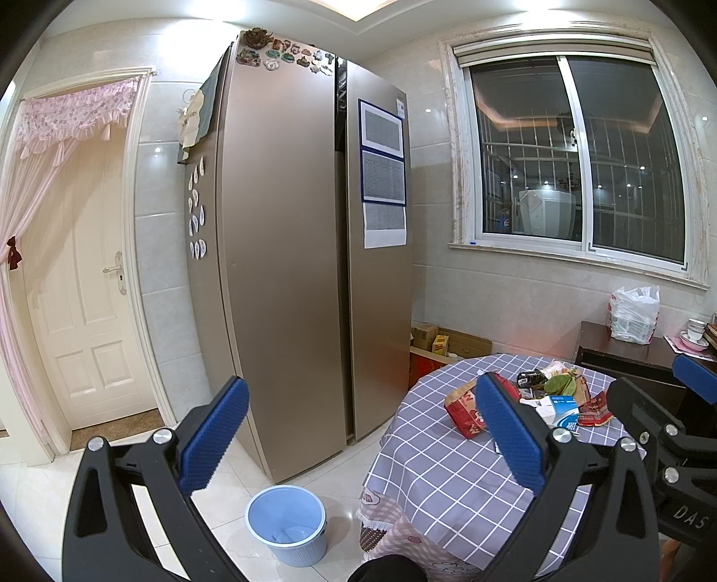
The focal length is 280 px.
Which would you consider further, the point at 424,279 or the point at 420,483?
the point at 424,279

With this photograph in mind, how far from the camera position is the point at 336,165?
934mm

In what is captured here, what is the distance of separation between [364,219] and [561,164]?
1.179 m

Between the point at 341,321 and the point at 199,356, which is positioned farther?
the point at 199,356

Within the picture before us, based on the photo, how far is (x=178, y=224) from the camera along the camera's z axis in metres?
1.163

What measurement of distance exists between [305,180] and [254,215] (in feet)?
0.705

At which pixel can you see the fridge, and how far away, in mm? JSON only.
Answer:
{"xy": [287, 250], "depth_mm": 835}

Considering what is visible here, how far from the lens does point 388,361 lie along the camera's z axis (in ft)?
4.323

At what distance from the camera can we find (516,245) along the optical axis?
52.58 inches

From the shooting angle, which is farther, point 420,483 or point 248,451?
point 248,451

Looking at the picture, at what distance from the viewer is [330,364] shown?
1039 millimetres

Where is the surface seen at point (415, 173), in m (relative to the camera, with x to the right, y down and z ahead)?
(0.356, -0.813, 1.627)

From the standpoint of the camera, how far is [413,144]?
1.587m

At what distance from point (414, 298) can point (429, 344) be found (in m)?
0.367

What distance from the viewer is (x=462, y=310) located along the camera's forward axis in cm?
157.6

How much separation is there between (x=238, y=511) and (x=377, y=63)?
9.541ft

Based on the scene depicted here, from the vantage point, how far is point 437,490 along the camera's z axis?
0.285m

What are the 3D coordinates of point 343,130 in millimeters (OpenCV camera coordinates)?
(-65, -637, 901)
